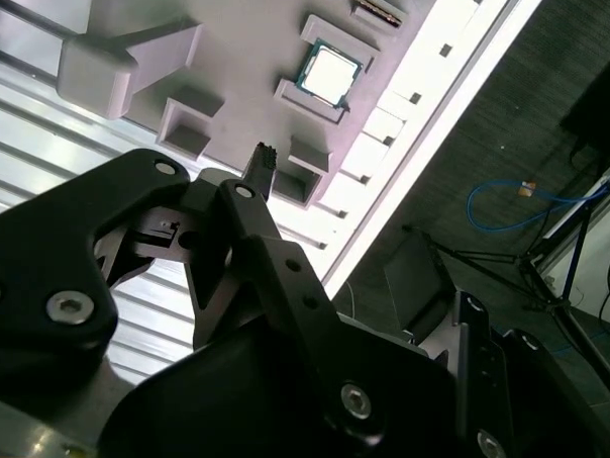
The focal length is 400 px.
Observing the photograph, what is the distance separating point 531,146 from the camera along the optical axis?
1188 millimetres

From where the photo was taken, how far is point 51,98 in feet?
1.08

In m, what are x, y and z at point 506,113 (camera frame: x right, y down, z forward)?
(0.584, -0.333, 1.142)

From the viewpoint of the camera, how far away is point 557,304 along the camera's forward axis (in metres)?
1.04

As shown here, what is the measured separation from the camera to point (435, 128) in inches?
12.90

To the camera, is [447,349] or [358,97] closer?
[447,349]

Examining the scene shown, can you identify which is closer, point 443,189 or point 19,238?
point 19,238

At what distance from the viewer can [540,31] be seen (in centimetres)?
102.7

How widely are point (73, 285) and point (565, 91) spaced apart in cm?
134.9

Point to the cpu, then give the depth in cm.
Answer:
[327,73], 29.0 cm

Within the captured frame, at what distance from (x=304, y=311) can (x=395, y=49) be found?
0.27 meters

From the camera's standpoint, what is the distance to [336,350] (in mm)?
73

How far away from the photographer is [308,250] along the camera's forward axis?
0.40 m

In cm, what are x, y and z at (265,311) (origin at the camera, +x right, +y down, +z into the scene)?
(-0.8, 1.7, 8.4)

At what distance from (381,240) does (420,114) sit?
1.09m

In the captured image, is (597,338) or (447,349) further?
(597,338)

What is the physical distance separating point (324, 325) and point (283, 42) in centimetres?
26.6

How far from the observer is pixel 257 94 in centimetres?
31.4
